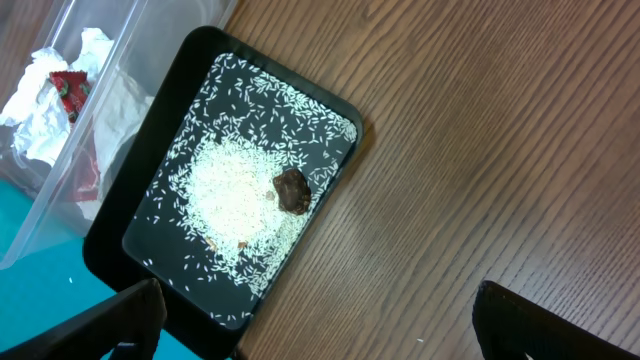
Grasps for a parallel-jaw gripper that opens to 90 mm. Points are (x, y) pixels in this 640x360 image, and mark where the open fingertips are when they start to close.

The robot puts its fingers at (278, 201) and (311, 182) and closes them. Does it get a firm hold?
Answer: Yes

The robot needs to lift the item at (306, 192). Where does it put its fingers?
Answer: [[273, 204], [315, 178]]

